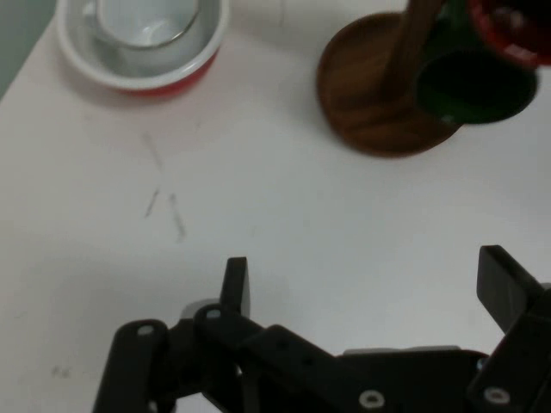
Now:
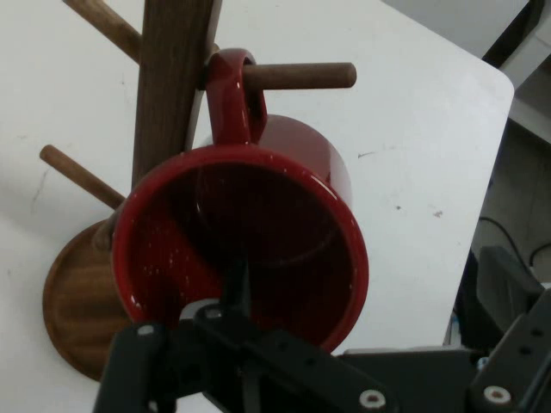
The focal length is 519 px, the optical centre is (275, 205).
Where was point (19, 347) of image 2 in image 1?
[302, 142]
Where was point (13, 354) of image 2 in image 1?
[299, 148]
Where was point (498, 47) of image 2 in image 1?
out of view
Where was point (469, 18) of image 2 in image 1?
out of view
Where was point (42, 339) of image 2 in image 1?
[318, 133]
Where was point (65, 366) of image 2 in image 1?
[341, 150]
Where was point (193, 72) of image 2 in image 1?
out of view
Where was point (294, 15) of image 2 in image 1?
out of view
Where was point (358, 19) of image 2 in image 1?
out of view
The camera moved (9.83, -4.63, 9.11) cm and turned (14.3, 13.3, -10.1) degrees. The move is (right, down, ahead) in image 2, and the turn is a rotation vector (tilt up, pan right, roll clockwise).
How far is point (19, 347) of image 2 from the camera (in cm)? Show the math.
Match in image 1: (302, 142)
Lens distortion: small
With the camera's turn undone = (302, 142) rotated by (-14.3, -13.3, 10.1) degrees = (180, 267)
Disparity in x = 180 - 19 = 161 px
Pixels from centre = 180 - 275 = -95 px
Depth = (focal length * move right - pixels from centre * move ahead) / disparity = (519 * 9.83 - (-95) * 9.11) / 161 = (5101.77 - (-865.45)) / 161 = 5967.22 / 161 = 37.1 cm
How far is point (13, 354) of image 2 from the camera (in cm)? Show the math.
Match in image 1: (299, 148)
Lens distortion: small
With the camera's turn undone = (299, 148) rotated by (-14.3, -13.3, 10.1) degrees = (175, 273)
Disparity in x = 175 - 13 = 162 px
Pixels from centre = 175 - 275 = -100 px
Depth = (focal length * move right - pixels from centre * move ahead) / disparity = (519 * 9.83 - (-100) * 9.11) / 162 = (5101.77 - (-911)) / 162 = 6012.77 / 162 = 37.1 cm
